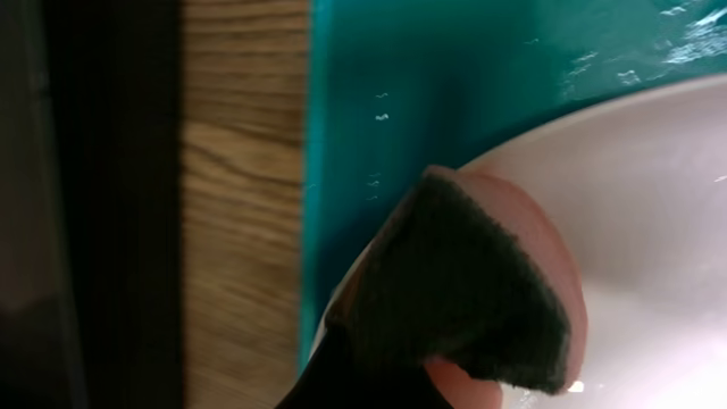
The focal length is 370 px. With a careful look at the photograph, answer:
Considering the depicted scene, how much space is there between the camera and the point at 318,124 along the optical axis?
10.7 cm

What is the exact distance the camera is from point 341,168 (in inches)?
4.21

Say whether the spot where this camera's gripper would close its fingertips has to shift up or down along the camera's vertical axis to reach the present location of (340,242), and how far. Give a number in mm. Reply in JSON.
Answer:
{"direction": "up", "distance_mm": 22}

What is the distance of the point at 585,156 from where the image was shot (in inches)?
3.30

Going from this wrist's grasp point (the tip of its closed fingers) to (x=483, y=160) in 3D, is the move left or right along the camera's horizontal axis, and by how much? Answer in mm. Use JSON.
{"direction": "right", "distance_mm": 31}

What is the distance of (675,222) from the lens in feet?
0.262

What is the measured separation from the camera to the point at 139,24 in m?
0.115

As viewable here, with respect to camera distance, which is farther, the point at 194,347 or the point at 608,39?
the point at 194,347

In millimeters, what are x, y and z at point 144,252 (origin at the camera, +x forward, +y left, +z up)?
(137, 82, -18)

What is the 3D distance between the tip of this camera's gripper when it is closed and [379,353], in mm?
28

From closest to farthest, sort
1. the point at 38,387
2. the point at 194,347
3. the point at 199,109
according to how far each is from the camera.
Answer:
1. the point at 199,109
2. the point at 194,347
3. the point at 38,387

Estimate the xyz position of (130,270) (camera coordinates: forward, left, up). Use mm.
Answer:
(139, 89, -25)

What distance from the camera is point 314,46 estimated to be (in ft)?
0.335

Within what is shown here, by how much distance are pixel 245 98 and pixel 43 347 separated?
15.9cm

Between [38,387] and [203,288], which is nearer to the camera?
[203,288]

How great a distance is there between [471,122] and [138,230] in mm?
122

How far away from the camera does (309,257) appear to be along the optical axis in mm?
119

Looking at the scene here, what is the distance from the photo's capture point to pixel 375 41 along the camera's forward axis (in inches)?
3.75

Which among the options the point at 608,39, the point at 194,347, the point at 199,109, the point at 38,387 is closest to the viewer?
the point at 608,39

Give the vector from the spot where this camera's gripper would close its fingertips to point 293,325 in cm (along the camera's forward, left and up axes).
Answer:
(3.4, 2.4, -0.8)

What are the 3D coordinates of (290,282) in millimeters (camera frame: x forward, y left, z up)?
(126, 25, -26)

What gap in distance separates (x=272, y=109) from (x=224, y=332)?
0.087m

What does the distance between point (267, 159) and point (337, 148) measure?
2.6cm

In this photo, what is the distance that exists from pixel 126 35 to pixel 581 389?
16.9cm

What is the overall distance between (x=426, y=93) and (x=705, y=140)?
0.060 metres

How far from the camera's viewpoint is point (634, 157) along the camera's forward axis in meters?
0.081

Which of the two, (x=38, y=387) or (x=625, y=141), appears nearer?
(x=625, y=141)
